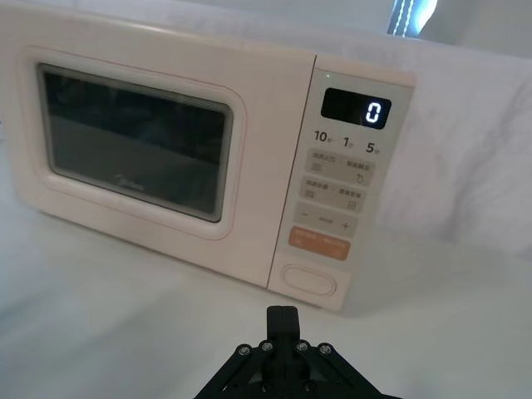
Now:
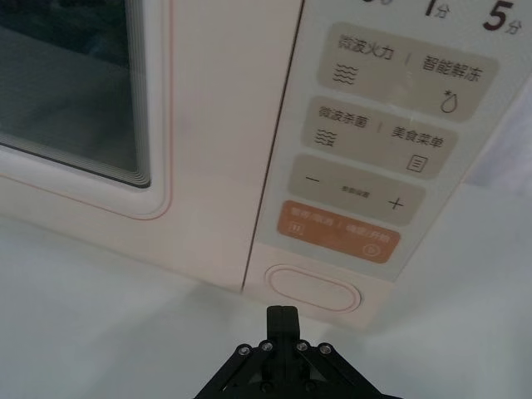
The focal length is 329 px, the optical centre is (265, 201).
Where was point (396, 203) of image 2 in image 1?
[345, 225]
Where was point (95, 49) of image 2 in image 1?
[205, 154]
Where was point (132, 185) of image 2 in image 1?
[209, 221]
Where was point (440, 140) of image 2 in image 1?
[359, 194]
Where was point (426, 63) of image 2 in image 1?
[348, 163]
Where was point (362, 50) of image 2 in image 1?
[322, 158]
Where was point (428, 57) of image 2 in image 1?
[348, 161]
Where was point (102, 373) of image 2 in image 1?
[190, 322]
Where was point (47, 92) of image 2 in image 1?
[175, 172]
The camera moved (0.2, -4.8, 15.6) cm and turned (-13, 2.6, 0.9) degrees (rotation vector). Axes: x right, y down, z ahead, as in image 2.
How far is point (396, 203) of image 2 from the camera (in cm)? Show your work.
Same point in image 1: (345, 225)
Lens distortion: small
Without the rotation = (345, 225) rotated by (13, -2.6, -0.9) degrees = (330, 149)
Parallax in x = 330 - 396 = -66 px
Pixels from centre = 330 - 265 = 65 px
Depth = (focal length · move right - pixels from centre · move ahead) / parallax = (329 · 0.2 - 65 · 15.6) / (-66) = (65.8 - 1014) / (-66) = -948.2 / (-66) = 14.4 cm
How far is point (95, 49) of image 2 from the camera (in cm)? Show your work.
Same point in image 1: (205, 154)
Lens distortion: small
Without the rotation = (205, 154) rotated by (13, -2.6, -0.9) degrees = (184, 74)
Parallax in x = 184 - 95 = 89 px
Pixels from centre = 184 - 265 = -81 px
Depth = (focal length · move right - pixels from centre · move ahead) / parallax = (329 · 0.2 - (-81) · 15.6) / 89 = (65.8 - (-1263.6)) / 89 = 1329.4 / 89 = 14.9 cm
